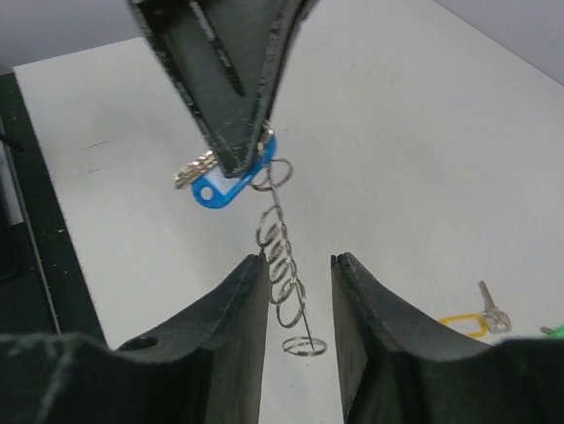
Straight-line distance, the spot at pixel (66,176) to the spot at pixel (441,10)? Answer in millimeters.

687 millimeters

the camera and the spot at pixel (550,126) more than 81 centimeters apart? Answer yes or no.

No

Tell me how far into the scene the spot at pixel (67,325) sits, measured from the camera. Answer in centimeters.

38 centimeters

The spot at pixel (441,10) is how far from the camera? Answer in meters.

0.75 meters

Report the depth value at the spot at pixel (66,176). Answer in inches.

19 inches

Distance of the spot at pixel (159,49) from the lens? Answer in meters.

0.18 meters

